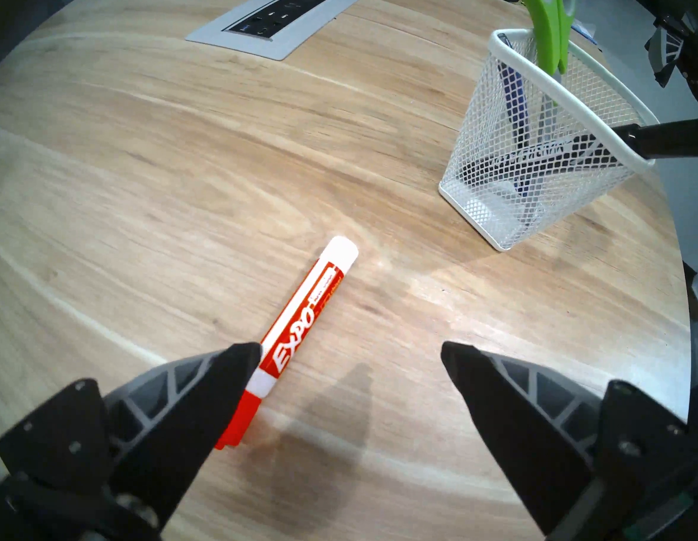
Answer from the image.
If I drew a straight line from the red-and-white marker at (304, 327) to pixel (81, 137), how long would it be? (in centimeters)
Best guess: 23.9 cm.

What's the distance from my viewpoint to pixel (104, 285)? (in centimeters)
Roughly 14.8 cm from the viewpoint.

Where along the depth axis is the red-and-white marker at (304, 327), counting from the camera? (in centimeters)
It's roughly 14.2 cm from the lens.

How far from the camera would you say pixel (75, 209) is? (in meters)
0.163 m.

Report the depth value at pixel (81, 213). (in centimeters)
Around 16.2 cm.

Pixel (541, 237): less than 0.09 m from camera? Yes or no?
no

